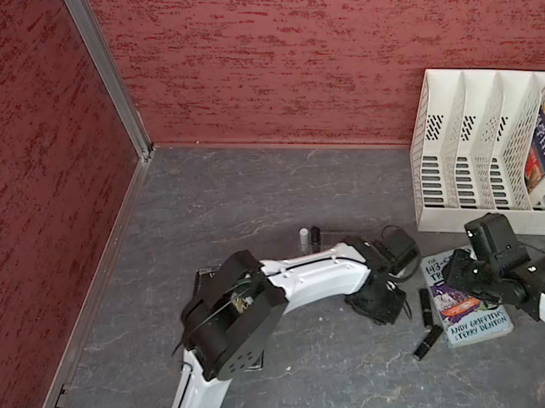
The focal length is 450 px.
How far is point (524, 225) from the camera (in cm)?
103.6
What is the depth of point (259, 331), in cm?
50.1
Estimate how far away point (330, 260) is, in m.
0.621
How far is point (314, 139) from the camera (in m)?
1.262
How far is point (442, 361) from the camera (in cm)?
87.1
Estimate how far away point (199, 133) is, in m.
1.233
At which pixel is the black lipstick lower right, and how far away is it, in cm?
(420, 352), 87.2 cm
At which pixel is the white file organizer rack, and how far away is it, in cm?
(468, 144), 119.0 cm
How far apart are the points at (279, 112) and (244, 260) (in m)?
0.702
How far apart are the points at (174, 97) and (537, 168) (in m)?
0.907
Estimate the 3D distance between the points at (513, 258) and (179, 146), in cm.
93.8
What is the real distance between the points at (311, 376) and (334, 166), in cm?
54.5
